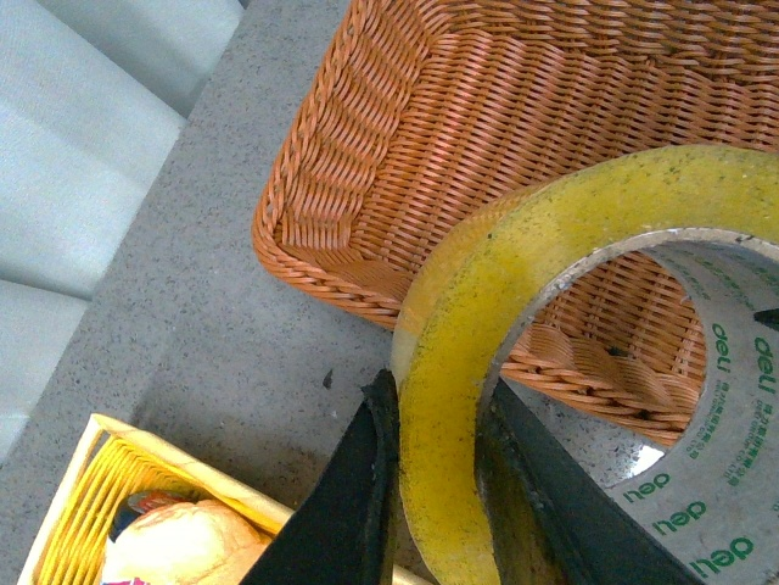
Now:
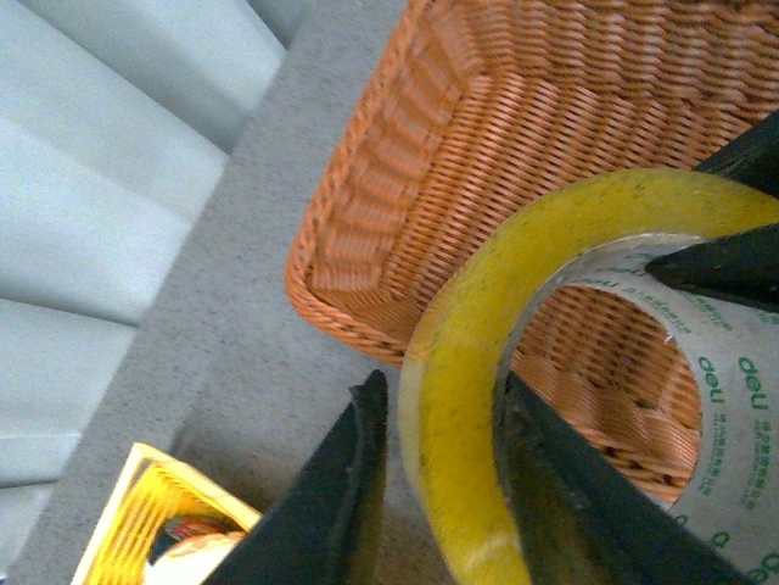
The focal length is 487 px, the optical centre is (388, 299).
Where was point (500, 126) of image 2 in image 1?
[471, 84]
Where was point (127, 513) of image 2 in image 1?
[84, 489]
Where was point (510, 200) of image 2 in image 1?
[482, 157]
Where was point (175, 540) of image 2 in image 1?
[139, 513]
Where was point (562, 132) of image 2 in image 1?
[533, 88]
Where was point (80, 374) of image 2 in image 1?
[26, 350]
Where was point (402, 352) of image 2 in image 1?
[378, 306]
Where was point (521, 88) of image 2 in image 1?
[490, 45]
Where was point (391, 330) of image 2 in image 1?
[365, 285]
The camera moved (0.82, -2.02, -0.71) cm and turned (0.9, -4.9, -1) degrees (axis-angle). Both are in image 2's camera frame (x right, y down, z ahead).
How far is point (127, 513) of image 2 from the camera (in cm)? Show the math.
Match in image 1: (84, 489)
Lens distortion: small
With the camera's turn undone = (84, 489) rotated by (-0.9, 4.9, 1) degrees = (134, 484)
Parallax in y = 484 - 513 = -29 px
Pixels from centre = 484 - 299 = 185 px
Depth = (focal length · move down - pixels from centre · move ahead) / parallax = (487 · (-2.02) - 185 · (-0.71)) / (-29) = (-983.74 - (-131.35)) / (-29) = -852.39 / (-29) = 29.4 cm
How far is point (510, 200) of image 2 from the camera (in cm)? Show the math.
Match in image 1: (482, 157)
Lens distortion: small
With the camera's turn undone = (482, 157) rotated by (-0.9, 4.9, 1) degrees = (528, 164)
Parallax in y = 164 - 200 = -36 px
Pixels from centre = 164 - 299 = -135 px
Depth = (focal length · move down - pixels from centre · move ahead) / parallax = (487 · (-2.02) - (-135) · (-0.71)) / (-36) = (-983.74 - 95.85) / (-36) = -1079.59 / (-36) = 30.0 cm
